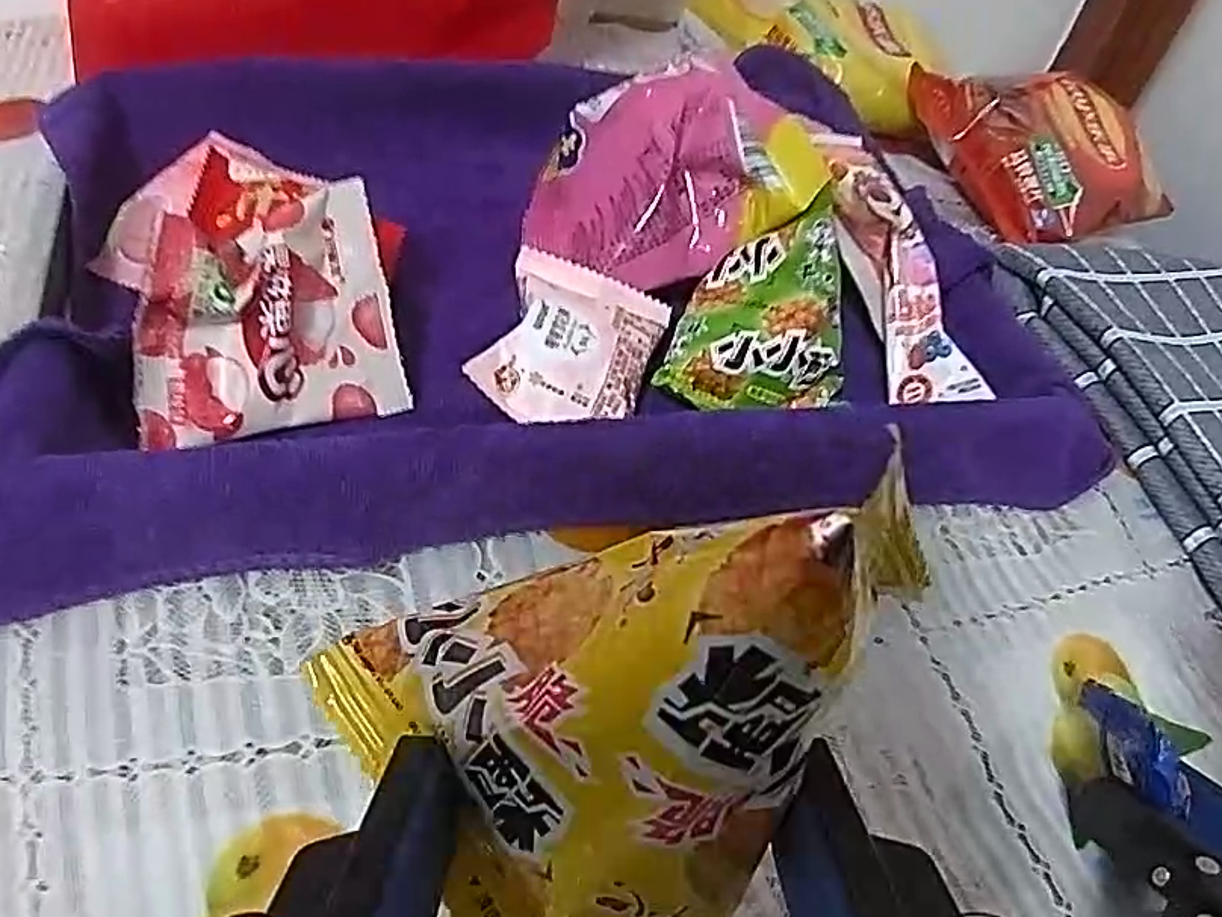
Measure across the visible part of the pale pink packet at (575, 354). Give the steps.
Real span ≈ 4.1 cm
Opposite edges: (514, 327), (641, 384)
Span in the image = √((641 − 514)² + (384 − 327)²) = 139 px
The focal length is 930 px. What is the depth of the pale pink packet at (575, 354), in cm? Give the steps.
Distance from the camera = focal length × real span / span in the image = 930 × 4.1 / 139 = 27.4 cm
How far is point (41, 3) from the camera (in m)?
0.369
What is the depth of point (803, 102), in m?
0.395
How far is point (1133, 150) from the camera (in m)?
0.473
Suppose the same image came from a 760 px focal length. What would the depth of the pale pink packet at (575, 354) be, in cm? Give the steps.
Distance from the camera = focal length × real span / span in the image = 760 × 4.1 / 139 = 22.4 cm
